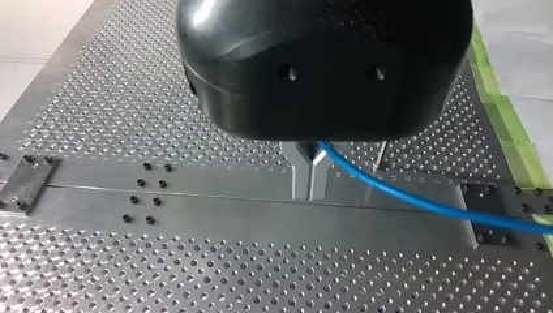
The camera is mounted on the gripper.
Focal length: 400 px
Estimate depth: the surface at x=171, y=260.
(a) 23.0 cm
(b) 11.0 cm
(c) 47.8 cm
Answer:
c
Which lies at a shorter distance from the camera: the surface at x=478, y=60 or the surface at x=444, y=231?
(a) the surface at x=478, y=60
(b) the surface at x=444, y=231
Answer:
b
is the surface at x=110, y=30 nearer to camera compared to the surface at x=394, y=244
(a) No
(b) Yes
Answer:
a
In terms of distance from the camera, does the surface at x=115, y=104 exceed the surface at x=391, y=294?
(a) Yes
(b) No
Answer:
a
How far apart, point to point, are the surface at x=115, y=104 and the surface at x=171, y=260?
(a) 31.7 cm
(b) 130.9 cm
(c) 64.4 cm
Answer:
a
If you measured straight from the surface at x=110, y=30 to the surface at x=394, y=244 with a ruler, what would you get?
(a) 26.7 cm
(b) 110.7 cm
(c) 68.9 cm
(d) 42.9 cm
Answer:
c
